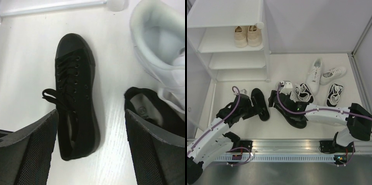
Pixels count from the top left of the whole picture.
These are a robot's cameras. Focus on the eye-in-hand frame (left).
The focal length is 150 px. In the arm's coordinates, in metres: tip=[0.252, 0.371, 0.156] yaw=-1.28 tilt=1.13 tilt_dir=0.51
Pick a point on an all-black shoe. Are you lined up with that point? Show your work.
All-black shoe: at (74, 96)
Spot straight below the gripper: (124, 119)
Error right in the image ≈ -0.077 m
Error up in the image ≈ 0.041 m
Image right, in the arm's axes = (cos(yaw), sin(yaw)) = (cos(-1.28), sin(-1.28)) = (0.287, -0.958)
Image up, in the arm's axes = (-sin(yaw), cos(yaw)) = (0.958, 0.287)
Move = error right × image right + error up × image up = -0.077 × (0.287, -0.958) + 0.041 × (0.958, 0.287) = (0.017, 0.086) m
Target = tip + move = (0.252, 0.371) + (0.017, 0.086) = (0.269, 0.457) m
Distance to move = √(0.017² + 0.086²) = 0.088 m
Lined up (within 0.02 m)? 0.088 ≥ 0.02, so no
